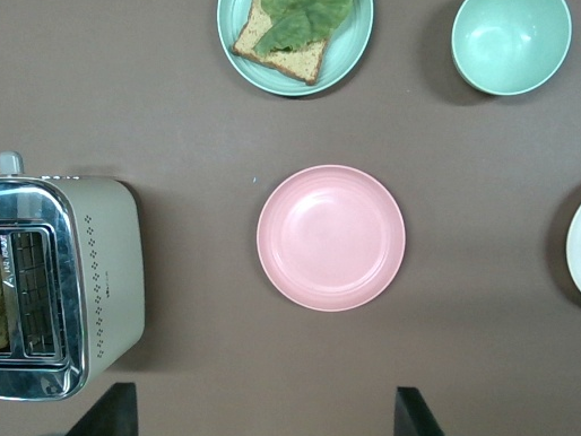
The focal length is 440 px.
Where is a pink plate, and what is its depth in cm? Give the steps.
Pixel: (331, 234)
Edges: (258, 249), (403, 227)
Span in pixels = √((403 − 258)² + (249 − 227)²) = 147 px
Actual span ≈ 20.0 cm
Depth = focal length × actual span / span in pixels = 440 × 20.0 / 147 = 59.9 cm
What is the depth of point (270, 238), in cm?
61.1
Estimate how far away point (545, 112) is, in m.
0.564
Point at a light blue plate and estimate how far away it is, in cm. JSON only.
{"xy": [349, 40], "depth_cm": 56.2}
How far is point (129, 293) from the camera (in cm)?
58.0
